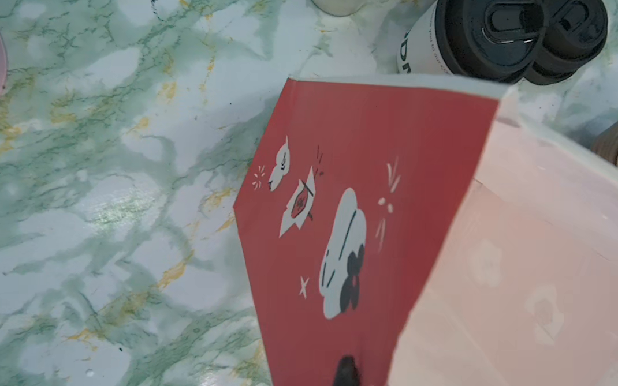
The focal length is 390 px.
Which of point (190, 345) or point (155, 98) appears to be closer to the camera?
point (155, 98)

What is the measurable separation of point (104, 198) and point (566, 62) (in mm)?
436

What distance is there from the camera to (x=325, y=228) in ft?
0.453

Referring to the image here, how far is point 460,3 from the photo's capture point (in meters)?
0.249

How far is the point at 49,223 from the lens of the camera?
12.93 inches

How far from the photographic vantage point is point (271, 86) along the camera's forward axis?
0.348 meters

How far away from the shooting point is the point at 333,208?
0.447 ft

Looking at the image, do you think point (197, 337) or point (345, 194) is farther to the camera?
point (197, 337)

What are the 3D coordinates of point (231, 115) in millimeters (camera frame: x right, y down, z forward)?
(-65, -65, 345)

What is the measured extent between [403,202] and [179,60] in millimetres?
292

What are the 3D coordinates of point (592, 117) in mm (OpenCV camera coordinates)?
(338, -83, 417)

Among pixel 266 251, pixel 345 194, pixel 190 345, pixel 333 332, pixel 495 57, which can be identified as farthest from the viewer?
pixel 190 345

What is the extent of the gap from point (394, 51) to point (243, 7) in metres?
0.147

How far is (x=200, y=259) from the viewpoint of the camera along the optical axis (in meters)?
0.352

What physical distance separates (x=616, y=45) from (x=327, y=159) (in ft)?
1.553

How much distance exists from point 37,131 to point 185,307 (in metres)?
0.172

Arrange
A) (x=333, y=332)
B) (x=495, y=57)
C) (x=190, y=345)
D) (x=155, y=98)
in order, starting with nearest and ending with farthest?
1. (x=333, y=332)
2. (x=495, y=57)
3. (x=155, y=98)
4. (x=190, y=345)

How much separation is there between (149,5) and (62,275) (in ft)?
0.692

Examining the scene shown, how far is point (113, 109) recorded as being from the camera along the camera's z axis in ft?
1.076

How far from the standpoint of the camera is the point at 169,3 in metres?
0.327

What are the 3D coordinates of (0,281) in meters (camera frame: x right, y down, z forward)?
(-0.225, 0.058, 0.327)

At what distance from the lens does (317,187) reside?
0.522 feet
